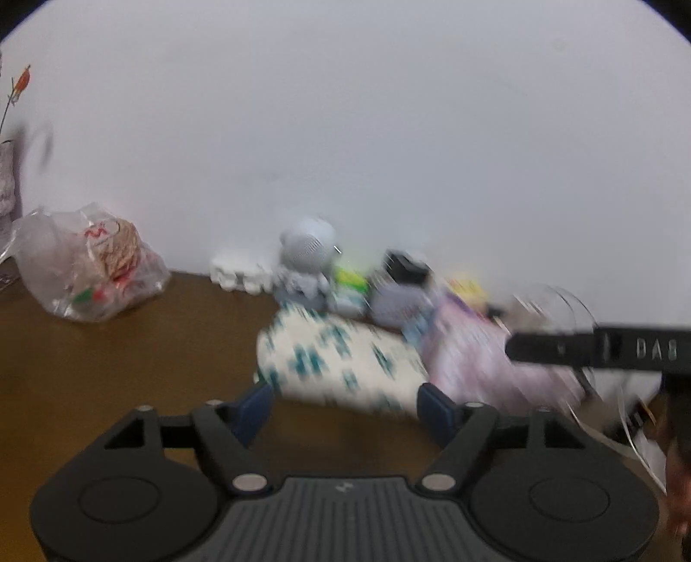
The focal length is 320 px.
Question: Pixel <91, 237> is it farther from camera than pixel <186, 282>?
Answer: No.

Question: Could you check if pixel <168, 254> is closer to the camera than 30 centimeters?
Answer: No.

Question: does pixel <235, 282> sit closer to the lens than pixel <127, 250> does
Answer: No.

